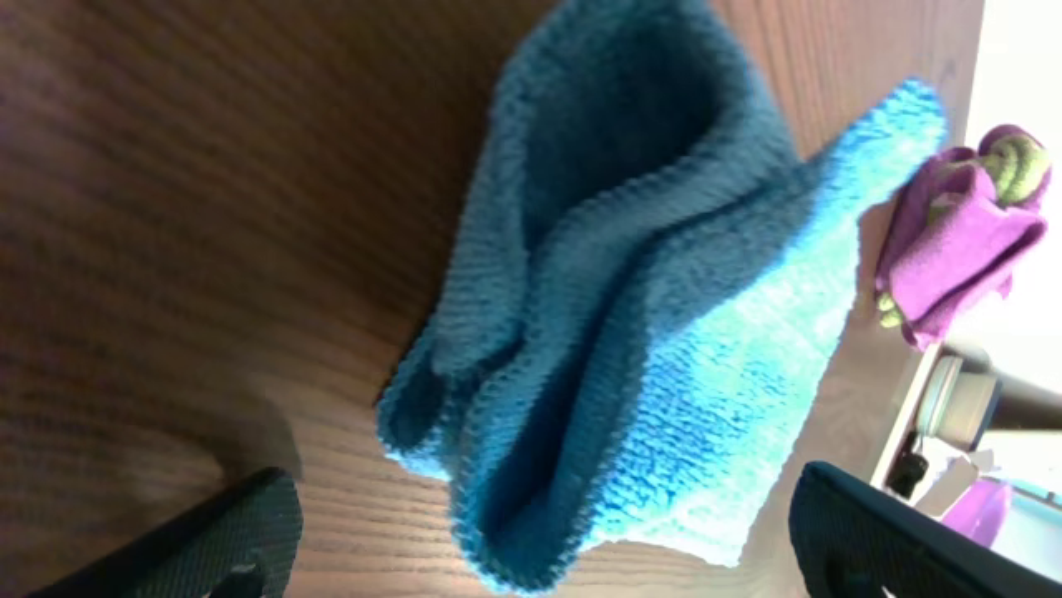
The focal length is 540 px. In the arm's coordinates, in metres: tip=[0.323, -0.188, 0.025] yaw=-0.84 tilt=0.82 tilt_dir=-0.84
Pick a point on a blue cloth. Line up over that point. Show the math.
Blue cloth: pixel (599, 396)
Spot straight below the gripper: (514, 479)
Gap right in the picture ≈ 0.016 m
Gap up in the picture ≈ 0.014 m
Picture right, in the arm's axes = (cos(yaw), sin(yaw)) = (cos(-0.84), sin(-0.84)) = (0.667, -0.745)
Picture up, in the arm's axes = (-sin(yaw), cos(yaw)) = (0.745, 0.667)
Move = gap right · picture right + gap up · picture up = 0.016 · (0.667, -0.745) + 0.014 · (0.745, 0.667) = (0.021, -0.003) m
Target = tip + move = (0.323, -0.188) + (0.021, -0.003) = (0.344, -0.191) m
Length of the move = √(0.021² + (-0.003)²) = 0.021 m
Already lined up (within 0.02 m)? 0.021 ≥ 0.02, so no
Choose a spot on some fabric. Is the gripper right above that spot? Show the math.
Fabric: pixel (968, 230)
Spot straight below the gripper: (514, 479)
Gap right in the picture ≈ 0.402 m
Gap up in the picture ≈ -0.042 m, ignoring height (the point only appears above the landing spot because of the viewpoint)
Picture right, in the arm's axes = (cos(yaw), sin(yaw)) = (cos(-0.84), sin(-0.84)) = (0.667, -0.745)
Picture up, in the arm's axes = (-sin(yaw), cos(yaw)) = (0.745, 0.667)
Move = gap right · picture right + gap up · picture up = 0.402 · (0.667, -0.745) + (-0.042) · (0.745, 0.667) = (0.237, -0.328) m
Target = tip + move = (0.323, -0.188) + (0.237, -0.328) = (0.560, -0.516) m
Length of the move = √(0.237² + (-0.328)²) = 0.405 m
Lined up (within 0.02 m)? 0.405 ≥ 0.02, so no
